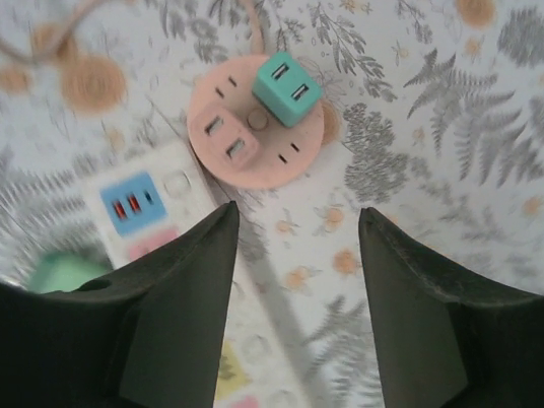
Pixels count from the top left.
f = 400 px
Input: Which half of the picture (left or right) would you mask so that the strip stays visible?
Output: right
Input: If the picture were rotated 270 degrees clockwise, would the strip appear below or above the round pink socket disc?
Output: below
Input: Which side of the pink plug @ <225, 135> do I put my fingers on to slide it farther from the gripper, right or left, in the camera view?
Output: right
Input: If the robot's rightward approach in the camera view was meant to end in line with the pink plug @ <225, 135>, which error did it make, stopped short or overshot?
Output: overshot
